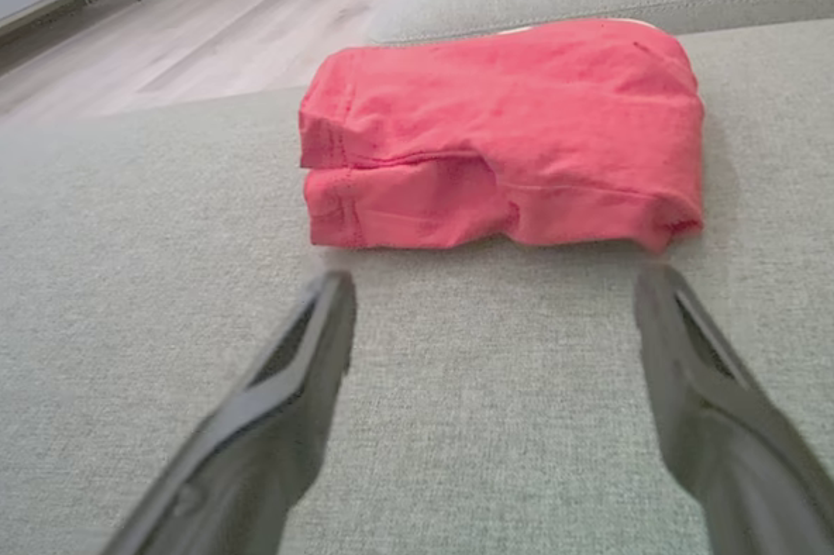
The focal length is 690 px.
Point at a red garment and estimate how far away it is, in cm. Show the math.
Location: (519, 134)
Opposite edges: (300, 131), (700, 136)
Apparent size = √((700 − 300)² + (136 − 131)²) = 400 px
Actual size ≈ 14.8 cm
Depth = focal length × actual size ÷ apparent size = 690 × 14.8 ÷ 400 = 25.5 cm
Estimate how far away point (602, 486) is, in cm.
17.8
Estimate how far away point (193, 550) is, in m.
0.065
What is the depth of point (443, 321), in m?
0.234
